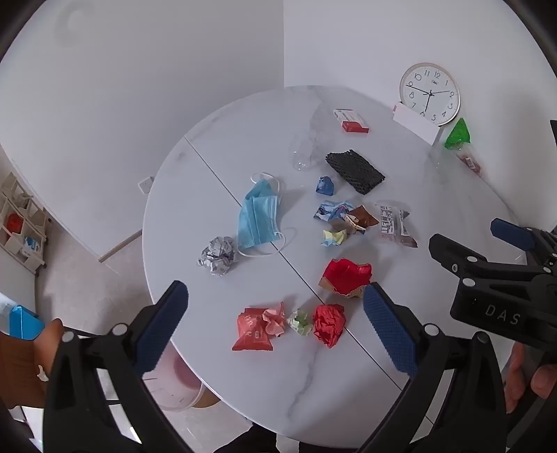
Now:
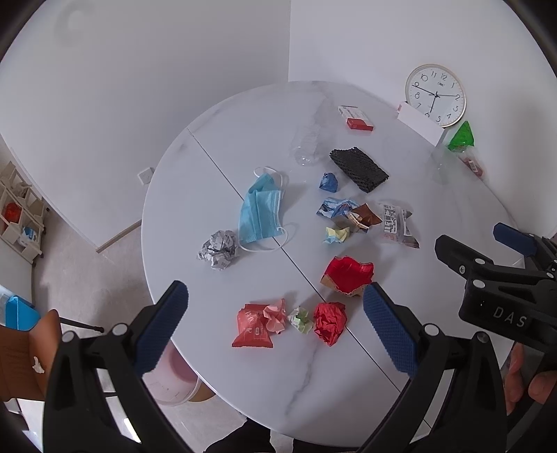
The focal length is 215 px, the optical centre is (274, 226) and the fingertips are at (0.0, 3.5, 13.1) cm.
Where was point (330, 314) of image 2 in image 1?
[328, 315]
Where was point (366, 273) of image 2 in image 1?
[364, 274]
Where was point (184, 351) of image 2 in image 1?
[186, 355]
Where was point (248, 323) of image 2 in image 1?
[248, 327]
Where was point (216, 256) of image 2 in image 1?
[215, 262]
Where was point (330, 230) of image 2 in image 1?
[327, 233]
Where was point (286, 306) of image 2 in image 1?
[285, 309]
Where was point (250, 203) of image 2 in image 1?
[247, 209]
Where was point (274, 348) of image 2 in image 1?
[274, 351]
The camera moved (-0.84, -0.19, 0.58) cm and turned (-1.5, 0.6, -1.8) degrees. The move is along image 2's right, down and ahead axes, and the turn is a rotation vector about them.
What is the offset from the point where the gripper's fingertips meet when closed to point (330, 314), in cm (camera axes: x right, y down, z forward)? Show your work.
Match in image 1: (328, 315)
Lens distortion: small
Corrected for the turn = (328, 315) rotated by (1.5, -0.6, 1.8) degrees = (322, 310)
Shift in x = 322 - 330 = -8 px, too small to triangulate
Estimated depth: about 27.7 cm
Right of the camera: about 7.8 cm
Down from the camera: about 12.2 cm
From the fingertips = (right, down, depth) - fingertips = (7.8, 12.2, 27.7) - (0.0, 3.5, 13.1) = (7.8, 8.7, 14.6) cm
Would the fingertips close on that exact spot? no
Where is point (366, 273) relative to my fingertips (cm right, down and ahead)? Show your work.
Match in image 1: (364, 274)
Lens distortion: small
Corrected for the turn = (364, 274) rotated by (1.5, -0.6, 1.8) degrees = (359, 271)
Shift in x = 359 - 366 = -7 px, too small to triangulate
Estimated depth: about 32.6 cm
Right of the camera: about 15.2 cm
Down from the camera: about 7.7 cm
From the fingertips = (right, down, depth) - fingertips = (15.2, 7.7, 32.6) - (0.0, 3.5, 13.1) = (15.2, 4.2, 19.5) cm
Would the fingertips close on that exact spot? no
